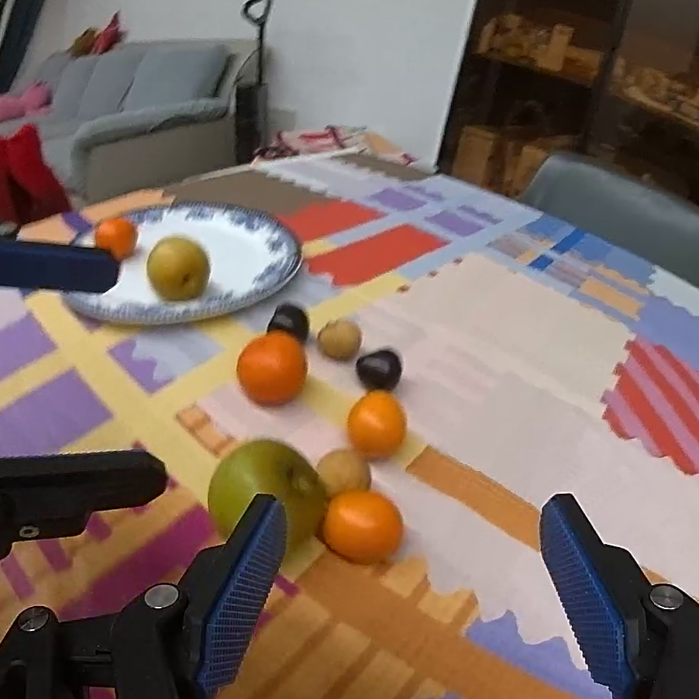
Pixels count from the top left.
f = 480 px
Operator: i need to know: does the green apple at (257, 466) go farther from the camera or closer to the camera when it's moved to the blue-rimmed plate at (253, 249)?
(A) farther
(B) closer
Robot: (A)
Operator: With the yellow-green fruit at (180, 270) as reference, select right or left: where is the tan fruit at (343, 470) in the image?
(A) right
(B) left
Robot: (A)
Operator: Does sliding the orange at (360, 529) across to the blue-rimmed plate at (253, 249) bring it closer to the camera or take it farther from the camera?
(A) closer
(B) farther
Robot: (B)
